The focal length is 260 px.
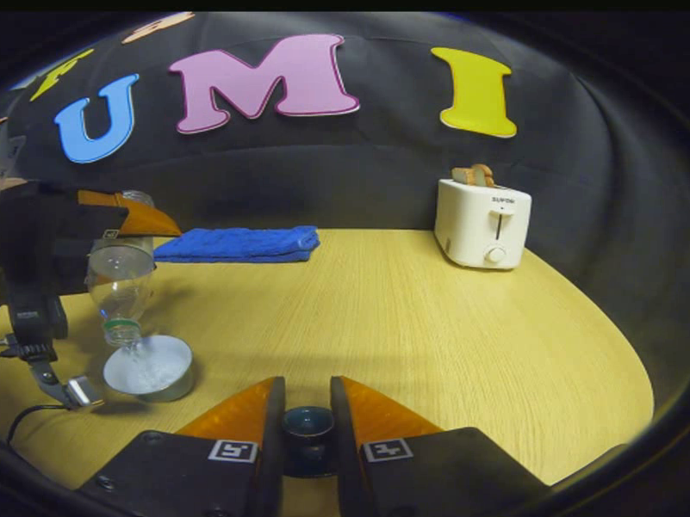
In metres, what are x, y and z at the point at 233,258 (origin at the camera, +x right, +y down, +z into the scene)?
(-0.198, -0.004, 0.443)

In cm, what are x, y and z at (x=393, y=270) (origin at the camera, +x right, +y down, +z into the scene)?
(7.5, 2.0, 40.3)

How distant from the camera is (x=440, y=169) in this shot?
1.649 ft

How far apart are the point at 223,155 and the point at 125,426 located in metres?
0.56

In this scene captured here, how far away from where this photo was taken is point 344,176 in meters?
0.53

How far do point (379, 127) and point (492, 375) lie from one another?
0.49 metres

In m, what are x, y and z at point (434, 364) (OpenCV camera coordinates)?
(0.088, 0.107, 0.215)

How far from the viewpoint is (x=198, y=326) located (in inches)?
10.22

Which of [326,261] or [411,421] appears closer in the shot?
[411,421]

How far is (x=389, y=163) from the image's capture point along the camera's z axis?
50.1 cm

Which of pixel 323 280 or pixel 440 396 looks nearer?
pixel 440 396

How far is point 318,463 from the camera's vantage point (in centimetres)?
7.9

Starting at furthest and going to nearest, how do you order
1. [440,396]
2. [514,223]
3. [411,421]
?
[514,223] > [440,396] > [411,421]

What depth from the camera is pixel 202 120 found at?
15.54 inches

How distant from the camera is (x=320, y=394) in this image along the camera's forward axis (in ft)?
0.59

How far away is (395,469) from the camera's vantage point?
0.05m

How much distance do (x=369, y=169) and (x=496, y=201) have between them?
10.62 inches

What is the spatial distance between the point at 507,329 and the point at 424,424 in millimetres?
249

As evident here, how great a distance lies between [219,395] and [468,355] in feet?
0.78

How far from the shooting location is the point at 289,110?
0.41m

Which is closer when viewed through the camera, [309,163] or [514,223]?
[514,223]

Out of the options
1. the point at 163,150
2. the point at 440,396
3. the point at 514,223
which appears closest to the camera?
the point at 440,396

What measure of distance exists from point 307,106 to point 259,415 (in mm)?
524
